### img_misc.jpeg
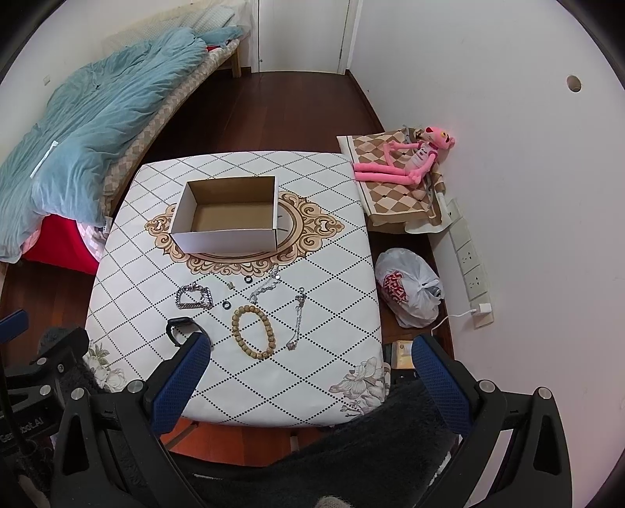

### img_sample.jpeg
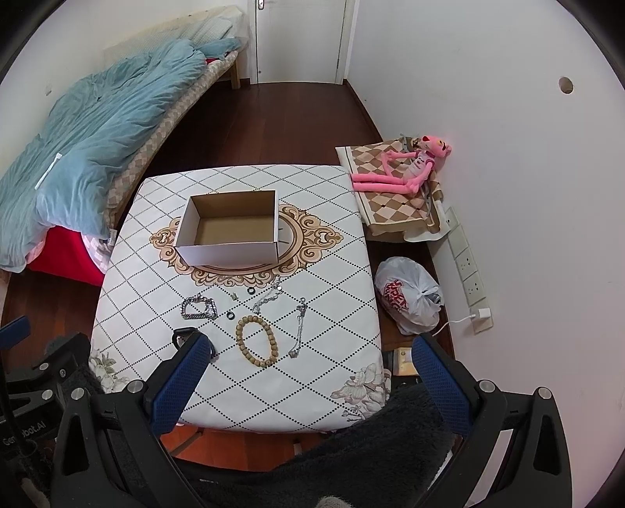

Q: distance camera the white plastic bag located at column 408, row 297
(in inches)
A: 27.9 inches
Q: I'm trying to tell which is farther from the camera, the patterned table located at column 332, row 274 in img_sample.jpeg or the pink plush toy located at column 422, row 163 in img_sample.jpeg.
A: the pink plush toy
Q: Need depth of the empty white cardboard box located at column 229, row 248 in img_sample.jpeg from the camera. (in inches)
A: 15.0 inches
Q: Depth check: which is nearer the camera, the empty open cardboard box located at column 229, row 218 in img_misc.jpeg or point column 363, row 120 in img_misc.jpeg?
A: the empty open cardboard box located at column 229, row 218 in img_misc.jpeg
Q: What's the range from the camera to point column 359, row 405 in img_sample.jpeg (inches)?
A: 12.9 inches
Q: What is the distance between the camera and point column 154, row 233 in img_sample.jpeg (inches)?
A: 17.9 inches
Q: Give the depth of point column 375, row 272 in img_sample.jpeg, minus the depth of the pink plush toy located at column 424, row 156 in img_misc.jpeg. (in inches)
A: 7.4 inches
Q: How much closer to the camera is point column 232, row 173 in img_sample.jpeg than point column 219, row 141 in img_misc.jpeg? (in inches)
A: 26.6 inches
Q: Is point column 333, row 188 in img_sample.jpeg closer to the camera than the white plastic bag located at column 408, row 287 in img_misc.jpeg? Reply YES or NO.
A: YES
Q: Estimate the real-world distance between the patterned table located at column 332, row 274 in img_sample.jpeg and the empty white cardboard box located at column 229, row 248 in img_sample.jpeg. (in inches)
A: 7.4 inches
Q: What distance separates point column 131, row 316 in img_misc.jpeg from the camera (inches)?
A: 13.5 inches
